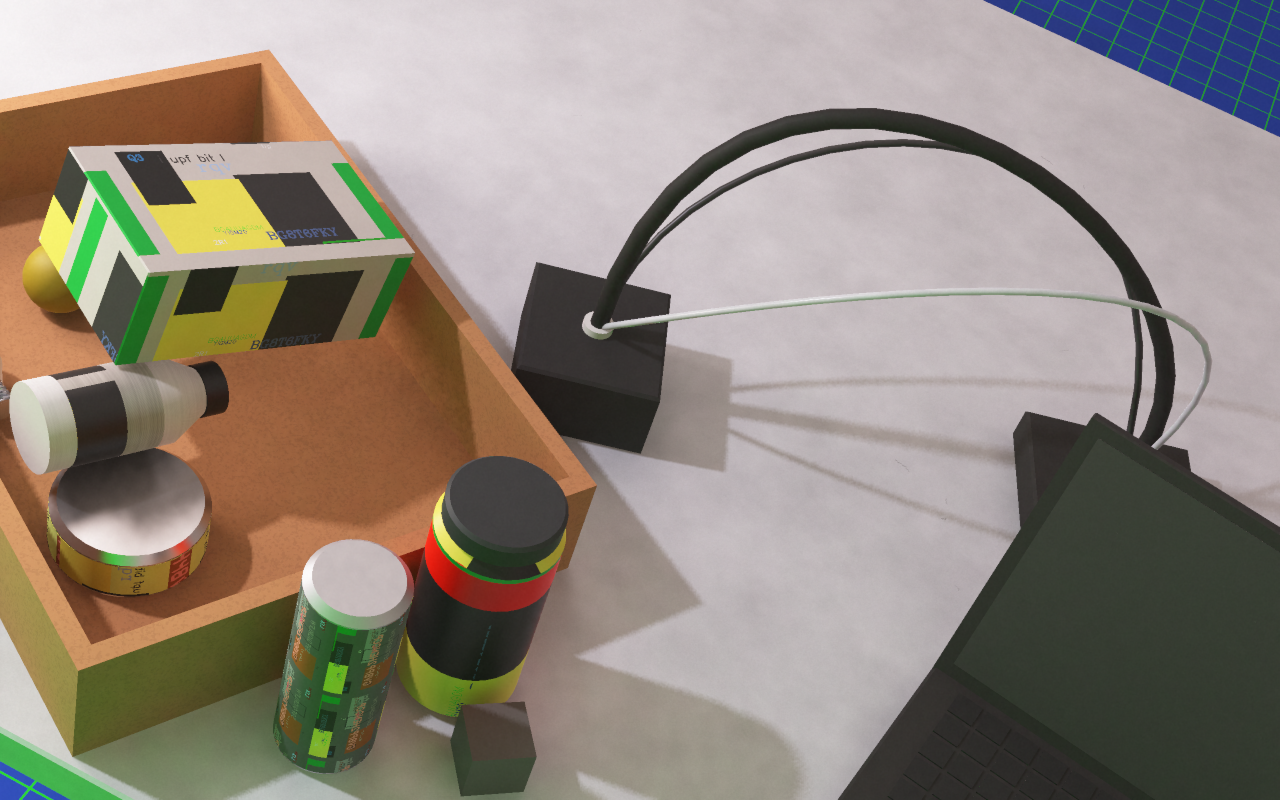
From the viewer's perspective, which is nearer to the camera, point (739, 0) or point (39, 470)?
point (39, 470)

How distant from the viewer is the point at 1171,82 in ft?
10.749

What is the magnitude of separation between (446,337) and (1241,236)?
706mm

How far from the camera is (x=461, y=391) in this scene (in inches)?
44.70

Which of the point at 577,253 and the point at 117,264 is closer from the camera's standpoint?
the point at 117,264

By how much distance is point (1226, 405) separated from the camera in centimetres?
136.2

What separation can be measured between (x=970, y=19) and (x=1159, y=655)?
74.5cm

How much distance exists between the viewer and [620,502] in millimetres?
1157

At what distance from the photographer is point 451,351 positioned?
1.132m

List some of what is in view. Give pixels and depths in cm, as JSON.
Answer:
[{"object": "bottle", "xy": [111, 410], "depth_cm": 100.0}, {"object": "can", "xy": [129, 523], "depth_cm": 101.0}]

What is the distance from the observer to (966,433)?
1.275m

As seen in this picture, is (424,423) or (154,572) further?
(424,423)

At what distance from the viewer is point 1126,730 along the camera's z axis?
1.071 m

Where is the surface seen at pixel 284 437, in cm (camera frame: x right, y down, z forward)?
(-20.9, 2.2, 112.2)

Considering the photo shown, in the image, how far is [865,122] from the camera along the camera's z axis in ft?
3.457

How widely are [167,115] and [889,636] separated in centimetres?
56.1

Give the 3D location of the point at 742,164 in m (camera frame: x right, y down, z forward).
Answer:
(0.076, -0.174, 1.414)

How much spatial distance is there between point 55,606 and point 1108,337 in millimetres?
786
